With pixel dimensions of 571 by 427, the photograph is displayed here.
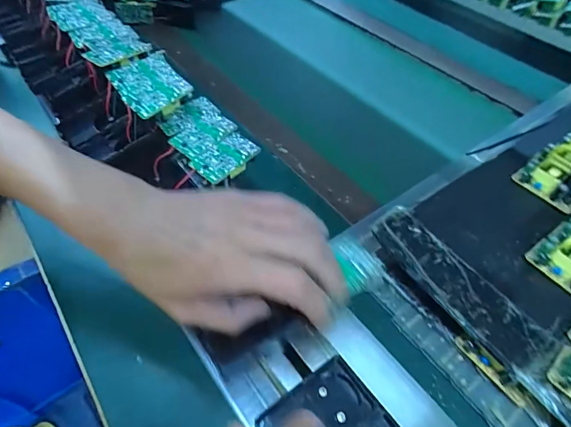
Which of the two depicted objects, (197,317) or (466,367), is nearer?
(197,317)

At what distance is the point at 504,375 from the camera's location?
0.975 feet

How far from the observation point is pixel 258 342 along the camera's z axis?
10.65 inches

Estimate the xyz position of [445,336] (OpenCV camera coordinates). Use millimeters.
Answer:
(142, 109, 325)

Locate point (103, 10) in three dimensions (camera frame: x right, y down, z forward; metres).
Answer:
(-0.238, -0.265, 0.480)

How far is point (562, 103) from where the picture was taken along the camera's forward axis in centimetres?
53.2

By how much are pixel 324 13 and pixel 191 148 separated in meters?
0.536

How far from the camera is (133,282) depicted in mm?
236

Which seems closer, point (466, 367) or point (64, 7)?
point (466, 367)

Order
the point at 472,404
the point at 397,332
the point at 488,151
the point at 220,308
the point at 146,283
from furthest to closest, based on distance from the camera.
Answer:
the point at 488,151
the point at 397,332
the point at 472,404
the point at 220,308
the point at 146,283

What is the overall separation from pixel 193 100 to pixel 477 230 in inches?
12.83

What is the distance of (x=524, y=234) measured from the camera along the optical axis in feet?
1.186

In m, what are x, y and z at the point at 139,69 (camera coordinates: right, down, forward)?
(-0.157, -0.155, 0.393)

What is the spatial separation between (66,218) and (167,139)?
0.495ft

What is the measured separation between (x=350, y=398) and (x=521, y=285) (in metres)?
0.194

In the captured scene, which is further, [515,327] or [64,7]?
[64,7]

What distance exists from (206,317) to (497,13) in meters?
0.730

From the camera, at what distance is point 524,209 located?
38.4 cm

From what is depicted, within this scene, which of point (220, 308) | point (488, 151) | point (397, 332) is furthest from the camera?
point (488, 151)

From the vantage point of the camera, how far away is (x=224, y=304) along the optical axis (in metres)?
0.260

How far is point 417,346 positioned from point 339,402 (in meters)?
0.113

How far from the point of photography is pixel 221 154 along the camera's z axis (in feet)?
1.175

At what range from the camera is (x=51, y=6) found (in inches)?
18.72
